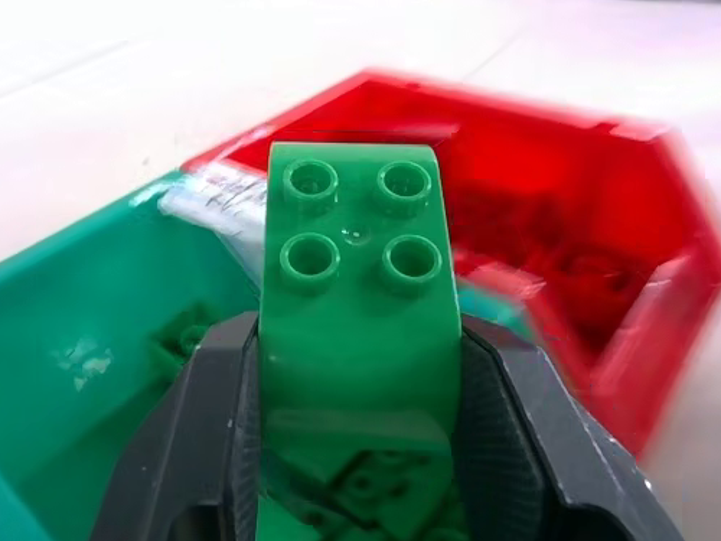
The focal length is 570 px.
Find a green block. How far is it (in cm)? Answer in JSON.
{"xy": [359, 323], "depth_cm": 8.8}
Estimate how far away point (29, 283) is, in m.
0.172
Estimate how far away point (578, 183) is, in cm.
23.2
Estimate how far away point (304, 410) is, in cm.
8.9
